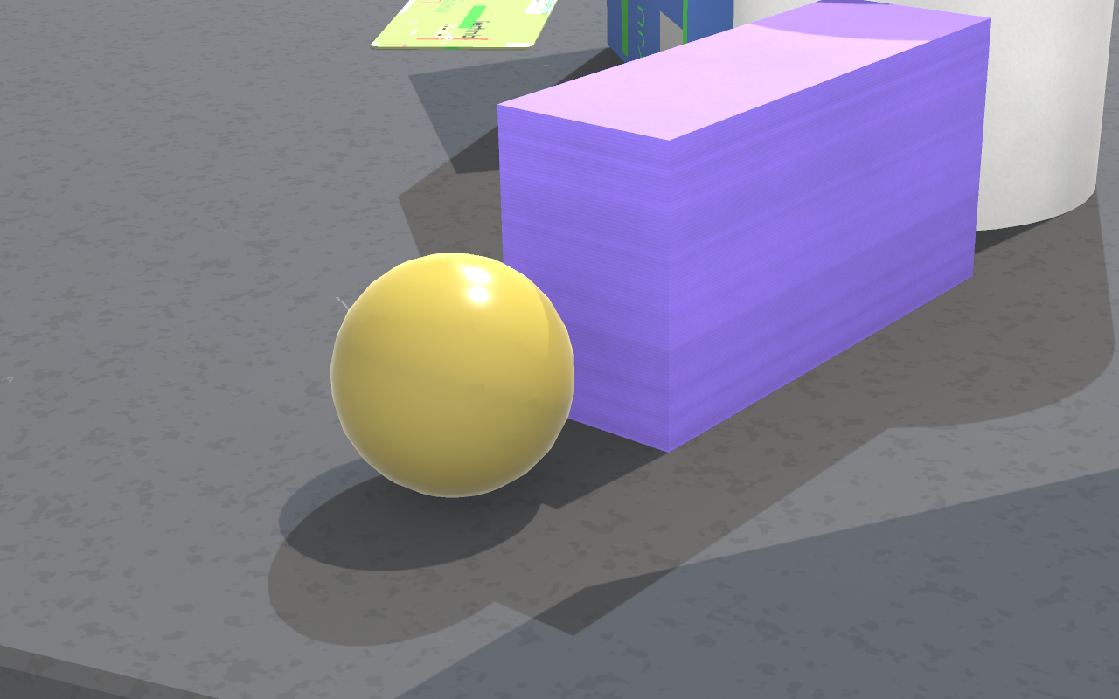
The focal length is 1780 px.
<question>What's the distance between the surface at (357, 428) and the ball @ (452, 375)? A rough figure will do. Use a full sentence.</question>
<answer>In the real scene, the surface at (357, 428) and the ball @ (452, 375) are separated by 20 mm, point to point.</answer>
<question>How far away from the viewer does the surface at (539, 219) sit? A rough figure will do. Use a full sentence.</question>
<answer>As far as I can tell, the surface at (539, 219) is 310 mm from the camera.</answer>
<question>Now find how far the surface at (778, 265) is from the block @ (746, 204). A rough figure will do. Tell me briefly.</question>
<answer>Straight-line distance, the block @ (746, 204) to the surface at (778, 265): 18 mm.</answer>
